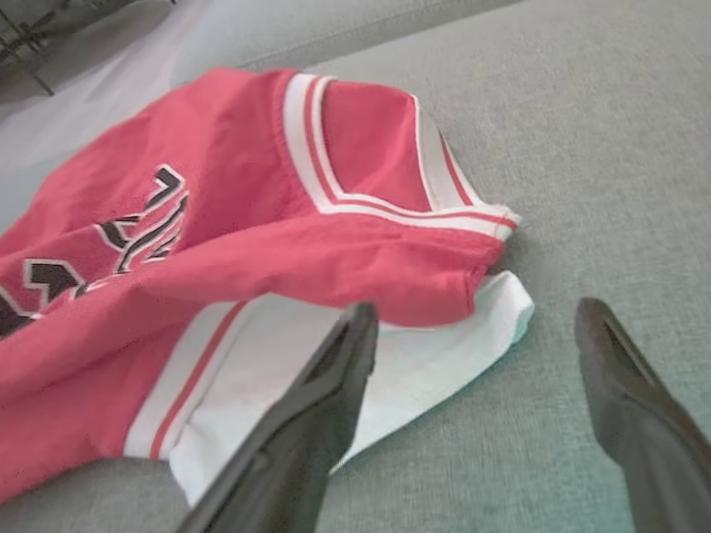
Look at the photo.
- Is the spot at pixel <187, 267> or is the spot at pixel <394, 304> the farther one from the camera?
= spot at pixel <187, 267>
- Depth estimate for the spot at pixel <421, 348>, please. [mm] Number only.
= 173
- How far is the spot at pixel <698, 375> from the spot at pixel <394, 304>, in mm? Number only.
= 95
- Identify whichever of the spot at pixel <610, 41> and the spot at pixel <425, 504> lies farther from the camera.
= spot at pixel <610, 41>
- Find the depth of the spot at pixel <698, 375>. [mm] Number only.
= 128
